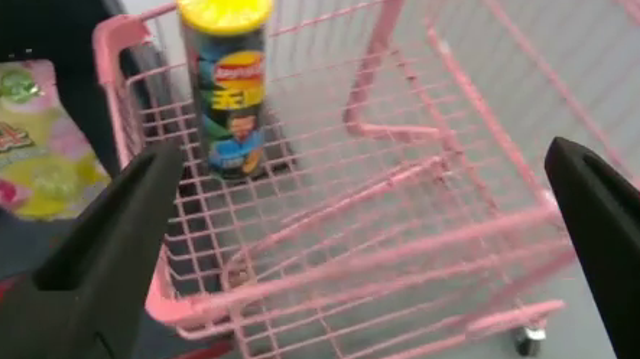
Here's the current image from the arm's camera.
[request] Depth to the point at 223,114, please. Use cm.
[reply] I'd say 41.6 centimetres.
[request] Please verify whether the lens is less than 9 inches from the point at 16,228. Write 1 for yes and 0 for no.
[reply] 0
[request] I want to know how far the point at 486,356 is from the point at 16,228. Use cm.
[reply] Around 91.3 centimetres.
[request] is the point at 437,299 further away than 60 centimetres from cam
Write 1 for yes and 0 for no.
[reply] 1
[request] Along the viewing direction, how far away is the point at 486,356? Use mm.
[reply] Depth: 1032 millimetres.
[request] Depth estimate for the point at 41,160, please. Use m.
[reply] Its depth is about 0.517 metres.
